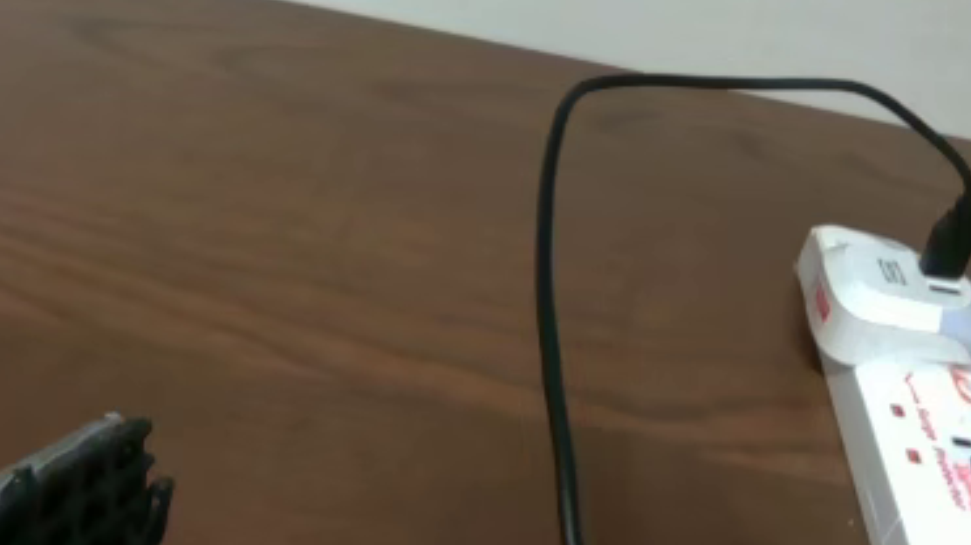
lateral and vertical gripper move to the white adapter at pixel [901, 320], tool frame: 0.14 metres right / 0.12 metres down.
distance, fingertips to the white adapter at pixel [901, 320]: 0.27 metres.
